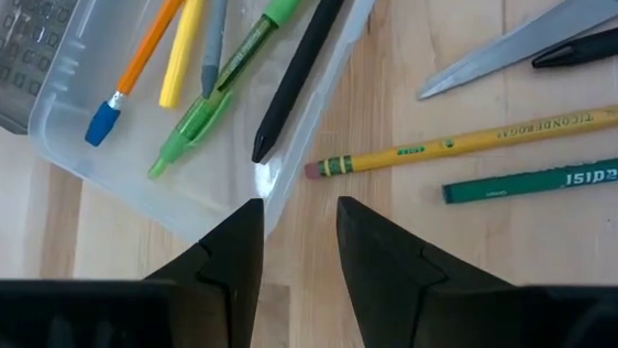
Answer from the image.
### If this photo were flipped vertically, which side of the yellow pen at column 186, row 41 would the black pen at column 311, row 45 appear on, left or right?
Right

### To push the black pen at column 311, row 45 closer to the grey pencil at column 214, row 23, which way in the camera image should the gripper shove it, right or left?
Left

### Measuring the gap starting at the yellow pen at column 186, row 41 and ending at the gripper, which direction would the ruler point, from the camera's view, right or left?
Right

